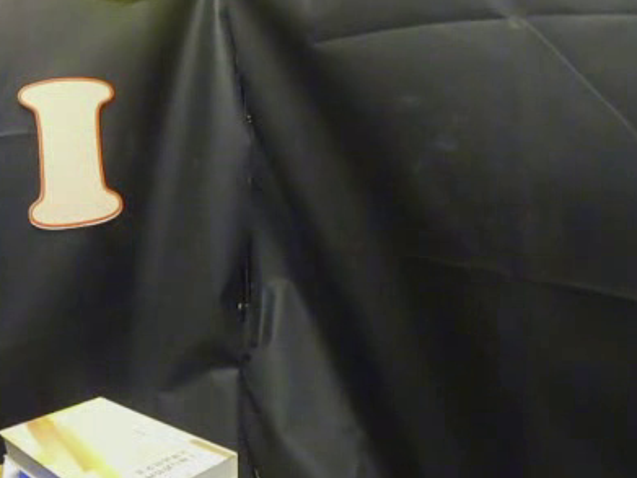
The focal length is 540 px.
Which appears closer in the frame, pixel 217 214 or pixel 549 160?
pixel 549 160

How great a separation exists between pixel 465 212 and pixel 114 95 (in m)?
0.633

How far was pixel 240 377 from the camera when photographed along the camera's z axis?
3.059ft

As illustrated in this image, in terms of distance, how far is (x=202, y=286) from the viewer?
91.6 cm

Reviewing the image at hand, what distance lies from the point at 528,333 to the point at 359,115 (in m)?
0.404

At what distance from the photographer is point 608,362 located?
485 mm

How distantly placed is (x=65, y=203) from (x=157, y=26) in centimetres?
46.0

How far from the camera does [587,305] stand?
0.506m

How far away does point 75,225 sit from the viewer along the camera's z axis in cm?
79.2

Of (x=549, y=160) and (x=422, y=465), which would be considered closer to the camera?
(x=549, y=160)

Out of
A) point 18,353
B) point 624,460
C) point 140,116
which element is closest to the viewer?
point 624,460

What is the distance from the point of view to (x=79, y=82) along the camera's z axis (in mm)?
812

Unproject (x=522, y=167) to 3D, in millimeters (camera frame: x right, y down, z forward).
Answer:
(230, -104, 559)

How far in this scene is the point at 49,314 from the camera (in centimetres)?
74.8

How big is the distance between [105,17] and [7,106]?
0.959 ft

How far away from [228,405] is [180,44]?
82.0 centimetres

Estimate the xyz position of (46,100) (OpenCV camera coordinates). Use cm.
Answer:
(-42.5, -29.4, 76.5)

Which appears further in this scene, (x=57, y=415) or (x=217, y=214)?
(x=217, y=214)

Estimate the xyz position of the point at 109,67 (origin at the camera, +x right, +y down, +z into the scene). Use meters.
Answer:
(-0.348, -0.379, 0.859)

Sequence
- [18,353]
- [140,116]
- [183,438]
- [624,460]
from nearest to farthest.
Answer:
[624,460], [183,438], [18,353], [140,116]

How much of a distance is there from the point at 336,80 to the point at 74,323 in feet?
1.998

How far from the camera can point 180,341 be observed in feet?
2.938

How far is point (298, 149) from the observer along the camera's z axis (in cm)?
85.2
